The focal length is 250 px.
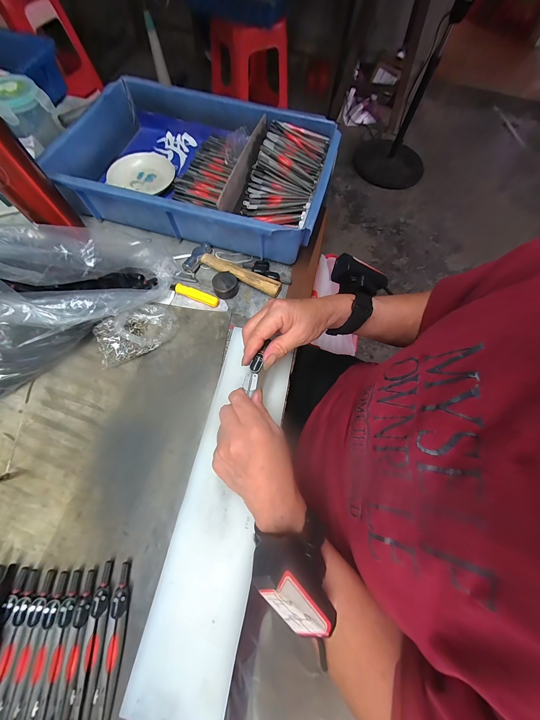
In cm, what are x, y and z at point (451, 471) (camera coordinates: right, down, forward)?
(12.3, 7.6, 16.8)

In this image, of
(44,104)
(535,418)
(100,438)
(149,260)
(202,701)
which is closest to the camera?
(535,418)

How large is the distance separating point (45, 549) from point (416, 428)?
0.398 metres

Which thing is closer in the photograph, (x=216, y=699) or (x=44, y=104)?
(x=216, y=699)

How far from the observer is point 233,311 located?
1.267 ft

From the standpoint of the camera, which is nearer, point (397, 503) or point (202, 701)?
point (397, 503)

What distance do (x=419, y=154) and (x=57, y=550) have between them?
2446 mm

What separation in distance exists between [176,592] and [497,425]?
12.79 inches

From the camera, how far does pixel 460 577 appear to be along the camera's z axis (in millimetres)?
144

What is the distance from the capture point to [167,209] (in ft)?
1.186

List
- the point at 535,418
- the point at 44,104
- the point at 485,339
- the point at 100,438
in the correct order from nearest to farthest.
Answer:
1. the point at 535,418
2. the point at 485,339
3. the point at 100,438
4. the point at 44,104

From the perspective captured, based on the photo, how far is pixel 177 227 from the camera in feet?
1.323

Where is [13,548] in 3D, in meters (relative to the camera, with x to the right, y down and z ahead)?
(-0.279, 0.204, 0.269)

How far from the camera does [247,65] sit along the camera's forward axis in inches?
53.34

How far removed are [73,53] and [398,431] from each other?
8.157 ft

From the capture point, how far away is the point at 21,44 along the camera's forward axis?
54.6 centimetres

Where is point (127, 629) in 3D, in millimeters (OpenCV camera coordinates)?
(-140, 265, 243)

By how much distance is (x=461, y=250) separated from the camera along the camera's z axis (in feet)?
4.354

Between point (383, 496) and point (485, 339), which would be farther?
point (383, 496)

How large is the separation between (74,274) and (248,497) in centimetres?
36.2

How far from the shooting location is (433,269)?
126.1cm

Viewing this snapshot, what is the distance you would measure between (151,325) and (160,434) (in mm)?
157

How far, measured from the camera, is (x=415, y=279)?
4.055 feet
